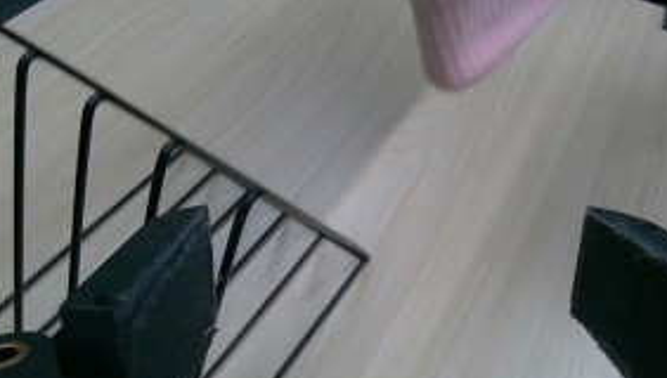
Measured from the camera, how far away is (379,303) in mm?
319

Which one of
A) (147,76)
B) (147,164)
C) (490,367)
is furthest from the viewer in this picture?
(147,76)

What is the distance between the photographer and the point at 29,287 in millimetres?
317

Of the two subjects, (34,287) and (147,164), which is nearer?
(34,287)

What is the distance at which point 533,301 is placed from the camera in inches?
12.79

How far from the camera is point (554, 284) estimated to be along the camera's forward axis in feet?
1.093

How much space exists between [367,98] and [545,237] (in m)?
0.177

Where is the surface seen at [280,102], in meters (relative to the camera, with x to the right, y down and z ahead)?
(-0.042, -0.069, 0.418)

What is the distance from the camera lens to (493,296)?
326 millimetres

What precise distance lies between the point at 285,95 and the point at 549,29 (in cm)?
26.9

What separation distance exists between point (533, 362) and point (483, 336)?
3.2cm

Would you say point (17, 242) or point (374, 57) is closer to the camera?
point (17, 242)

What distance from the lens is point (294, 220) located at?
13.85 inches

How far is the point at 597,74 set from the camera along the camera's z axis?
458mm

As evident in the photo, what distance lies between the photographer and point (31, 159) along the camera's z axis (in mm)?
374

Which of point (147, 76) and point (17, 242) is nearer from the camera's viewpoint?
point (17, 242)

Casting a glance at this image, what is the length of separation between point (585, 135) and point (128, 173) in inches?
13.99

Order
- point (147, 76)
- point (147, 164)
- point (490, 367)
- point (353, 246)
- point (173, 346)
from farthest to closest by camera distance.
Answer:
point (147, 76)
point (147, 164)
point (353, 246)
point (490, 367)
point (173, 346)

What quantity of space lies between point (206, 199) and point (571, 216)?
26.0 cm

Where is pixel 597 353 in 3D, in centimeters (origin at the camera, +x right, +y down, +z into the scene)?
(16.3, 10.1, 30.7)

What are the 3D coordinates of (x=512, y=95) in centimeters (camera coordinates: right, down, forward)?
(15.3, -8.0, 43.6)

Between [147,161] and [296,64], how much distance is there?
0.495ft

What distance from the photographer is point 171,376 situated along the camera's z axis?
0.079 meters
